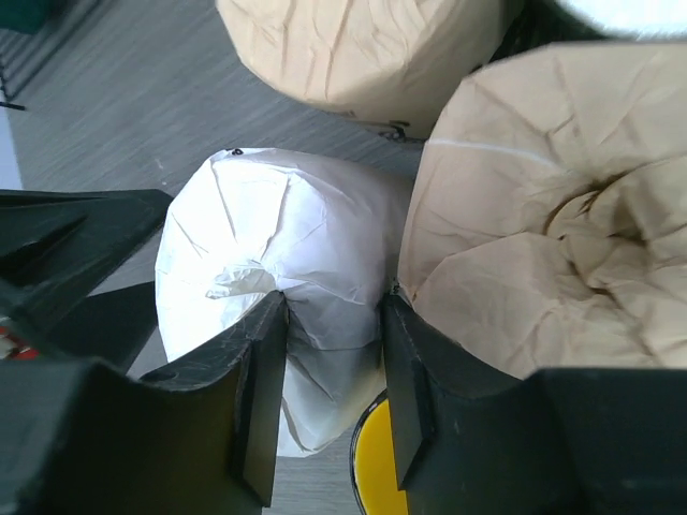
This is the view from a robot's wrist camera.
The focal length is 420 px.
Operator: Compare the depth of the fat white paper-wrapped roll at (242, 252) and the tan-brown paper-wrapped roll at (538, 215). Which is farther?
A) the tan-brown paper-wrapped roll
B) the fat white paper-wrapped roll
Robot: B) the fat white paper-wrapped roll
Operator: is the round yellow mug at (381, 467) closer than 30 centimeters to the camera
A) Yes
B) No
Robot: A) Yes
Operator: Work out whether the spot at pixel (530, 269) or the spot at pixel (221, 269) is the more distant one.
A) the spot at pixel (221, 269)
B) the spot at pixel (530, 269)
Robot: A) the spot at pixel (221, 269)
Operator: Depth estimate for the spot at pixel (222, 252), please.
A) 13.9 centimeters
B) 6.5 centimeters
Robot: A) 13.9 centimeters
Operator: Along the viewing direction, how far away is the spot at pixel (272, 380)?
A) 5.9 centimeters
B) 21.2 centimeters
C) 40.1 centimeters
D) 11.2 centimeters
Robot: D) 11.2 centimeters
Operator: Distance of the fat white paper-wrapped roll at (242, 252) relative to the round yellow mug at (381, 467)?
A) 16.8 centimeters
B) 11.0 centimeters
C) 25.7 centimeters
Robot: B) 11.0 centimeters
Operator: how far away is the spot at pixel (83, 150) from the camera in this shot
A) 26.3 centimeters
B) 63.8 centimeters
C) 99.5 centimeters
D) 40.9 centimeters
Robot: D) 40.9 centimeters
